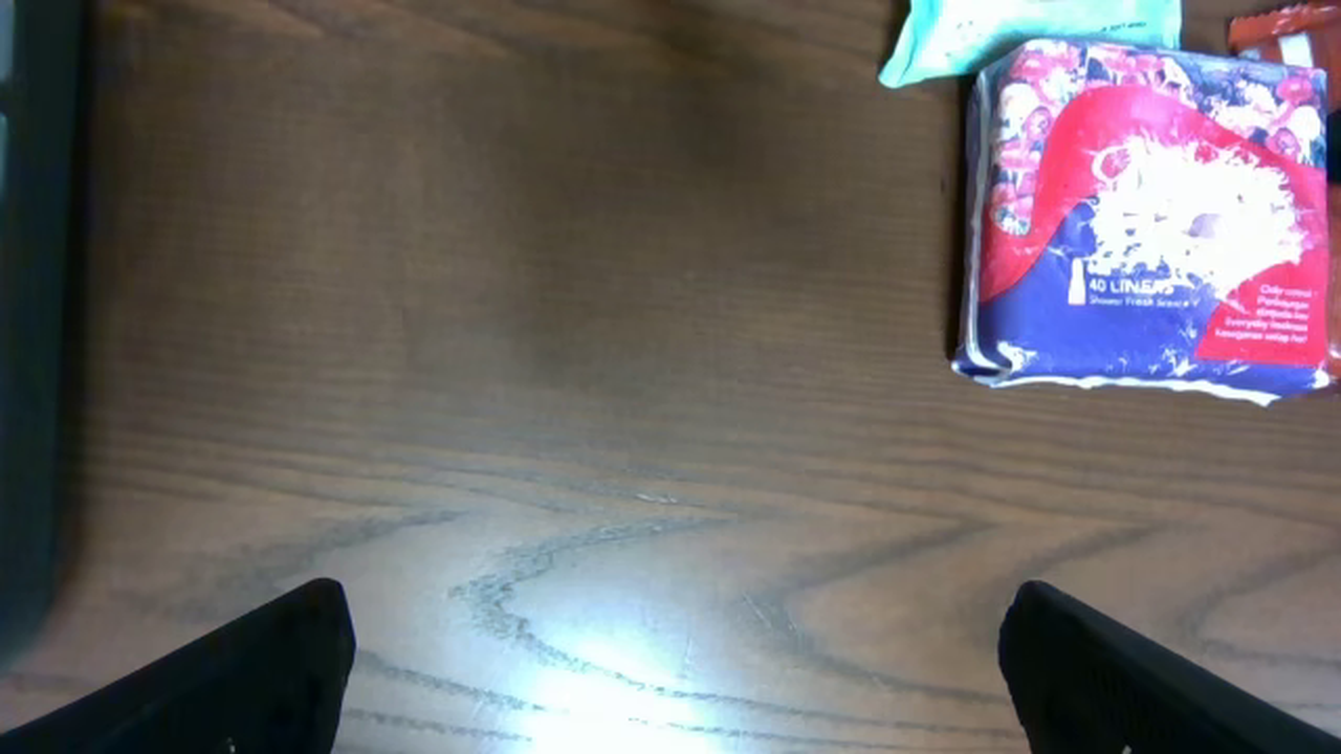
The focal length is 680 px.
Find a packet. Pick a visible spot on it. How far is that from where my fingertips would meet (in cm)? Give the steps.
Where the fingertips would meet: at (669, 619), depth ≈ 9.5 cm
Packet: at (1147, 283), depth ≈ 23.8 cm
Ahead = object depth - fingertip depth = 23.8 - 9.5 = 14.3 cm
Right of the fingertips ≈ 16.7 cm
Down from the fingertips ≈ -6.7 cm
Straight-line distance = sqrt(ahead^2 + right^2 + down^2) = sqrt(14.3^2 + 16.7^2 + (-6.7)^2) = 23.0 cm
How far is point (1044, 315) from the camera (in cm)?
23.9
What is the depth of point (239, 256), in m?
0.258
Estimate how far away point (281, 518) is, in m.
0.259
